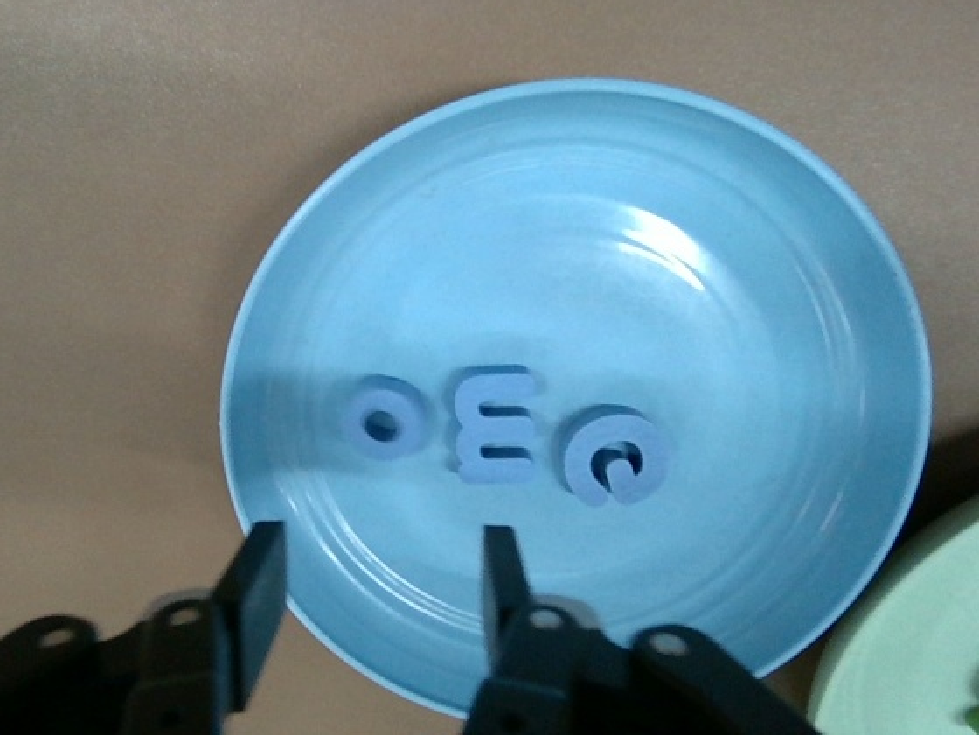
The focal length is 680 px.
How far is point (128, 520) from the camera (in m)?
0.234
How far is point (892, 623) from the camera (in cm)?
21.4
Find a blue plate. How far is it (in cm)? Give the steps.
Pixel: (770, 282)
Opposite edges: (220, 437), (925, 342)
Size in pixels = √((925 − 220)² + (437 − 342)²) = 711 px
Real size ≈ 19.2 cm
Distance from the camera = focal length × real size / size in pixels = 680 × 19.2 / 711 = 18.4 cm
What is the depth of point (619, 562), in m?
0.221
